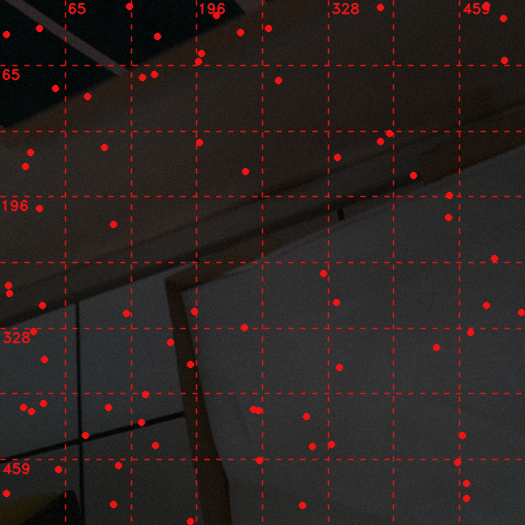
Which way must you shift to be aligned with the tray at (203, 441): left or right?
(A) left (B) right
A
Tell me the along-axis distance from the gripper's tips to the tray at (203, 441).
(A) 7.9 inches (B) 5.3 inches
B
